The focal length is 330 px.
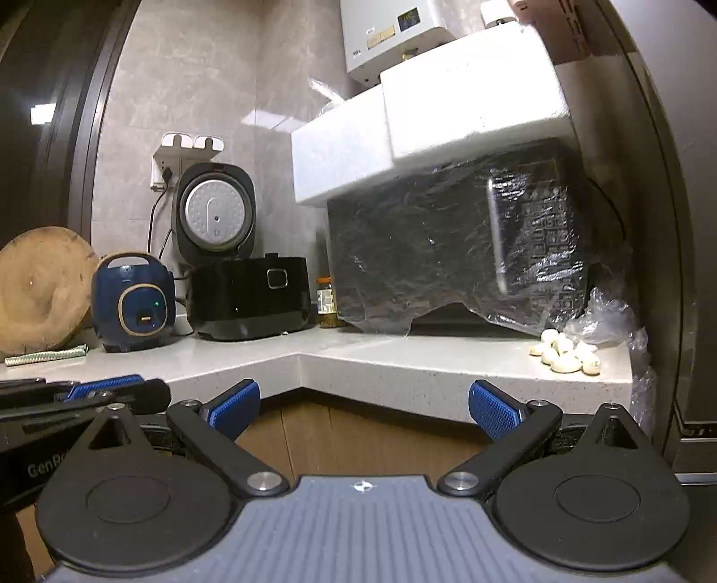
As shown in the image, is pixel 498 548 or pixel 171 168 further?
pixel 171 168

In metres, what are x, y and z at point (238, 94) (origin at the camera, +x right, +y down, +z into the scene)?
(-0.484, -0.815, 1.054)

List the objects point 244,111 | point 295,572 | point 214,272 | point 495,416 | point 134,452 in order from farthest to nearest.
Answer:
point 244,111 > point 214,272 > point 495,416 > point 134,452 > point 295,572

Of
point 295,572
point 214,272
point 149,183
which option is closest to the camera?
point 295,572

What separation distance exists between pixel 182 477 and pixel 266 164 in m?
1.198

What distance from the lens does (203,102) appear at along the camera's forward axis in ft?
3.130

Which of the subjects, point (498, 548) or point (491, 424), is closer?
point (498, 548)

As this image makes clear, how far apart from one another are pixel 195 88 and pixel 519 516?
4.488 ft

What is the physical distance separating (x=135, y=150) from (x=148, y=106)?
180mm

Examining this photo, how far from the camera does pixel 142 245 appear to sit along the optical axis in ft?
2.718

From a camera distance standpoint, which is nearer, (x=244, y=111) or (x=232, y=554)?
(x=232, y=554)

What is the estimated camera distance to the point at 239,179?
2.800 ft

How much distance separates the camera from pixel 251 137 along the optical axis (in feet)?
3.620

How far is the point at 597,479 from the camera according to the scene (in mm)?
48

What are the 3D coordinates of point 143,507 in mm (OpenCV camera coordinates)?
(-39, 36, 41)

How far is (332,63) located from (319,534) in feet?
4.348

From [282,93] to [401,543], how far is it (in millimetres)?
1290

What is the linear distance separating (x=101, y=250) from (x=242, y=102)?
2.512 feet

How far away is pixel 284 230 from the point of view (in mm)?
1039

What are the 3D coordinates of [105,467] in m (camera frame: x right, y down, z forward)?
(-0.054, 0.034, 0.049)

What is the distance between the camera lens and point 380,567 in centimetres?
3.7

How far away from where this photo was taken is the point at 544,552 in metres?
0.035

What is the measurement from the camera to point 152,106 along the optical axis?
819mm
